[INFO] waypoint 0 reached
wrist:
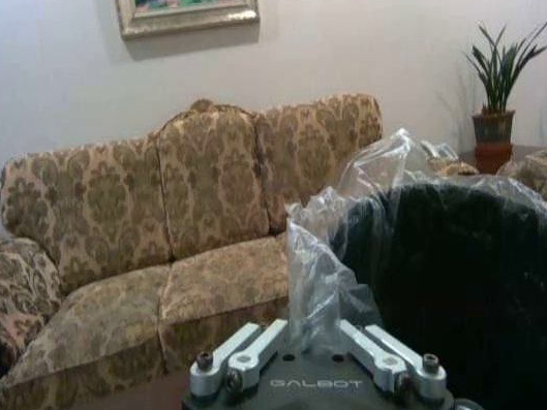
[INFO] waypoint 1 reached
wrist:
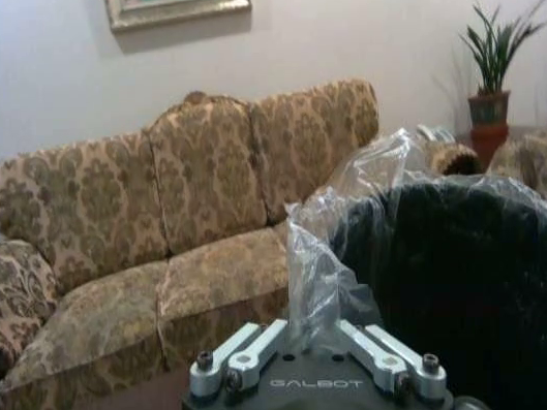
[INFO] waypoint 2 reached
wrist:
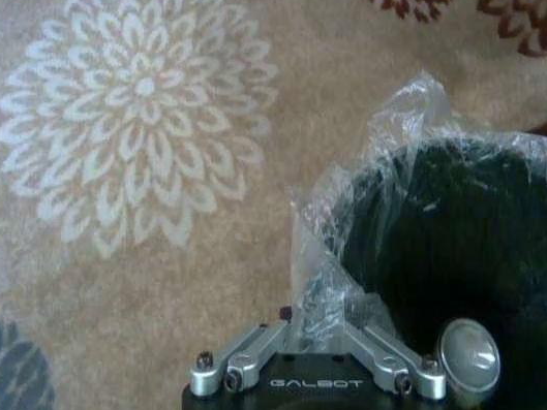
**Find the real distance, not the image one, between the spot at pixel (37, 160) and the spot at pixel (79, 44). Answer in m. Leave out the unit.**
0.19

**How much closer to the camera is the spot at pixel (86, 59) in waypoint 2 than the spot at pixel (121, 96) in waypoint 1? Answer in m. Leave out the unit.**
1.36

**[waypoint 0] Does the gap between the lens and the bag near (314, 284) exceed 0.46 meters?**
No.

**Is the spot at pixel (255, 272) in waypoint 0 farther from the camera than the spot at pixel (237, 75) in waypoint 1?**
No.

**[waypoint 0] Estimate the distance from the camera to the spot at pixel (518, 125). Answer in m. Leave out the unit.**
2.57

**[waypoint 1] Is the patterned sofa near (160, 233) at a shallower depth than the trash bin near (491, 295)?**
No.

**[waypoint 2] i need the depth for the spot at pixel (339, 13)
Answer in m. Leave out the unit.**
0.65

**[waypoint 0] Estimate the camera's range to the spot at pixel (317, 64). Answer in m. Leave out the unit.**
2.19

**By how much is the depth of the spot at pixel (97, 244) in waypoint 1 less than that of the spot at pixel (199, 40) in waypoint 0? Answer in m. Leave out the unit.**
0.33

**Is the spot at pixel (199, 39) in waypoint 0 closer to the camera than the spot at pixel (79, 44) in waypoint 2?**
No.

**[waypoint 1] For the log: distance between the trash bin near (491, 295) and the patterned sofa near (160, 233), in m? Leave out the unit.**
1.66

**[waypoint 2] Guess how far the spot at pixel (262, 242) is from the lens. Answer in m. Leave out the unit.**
0.48

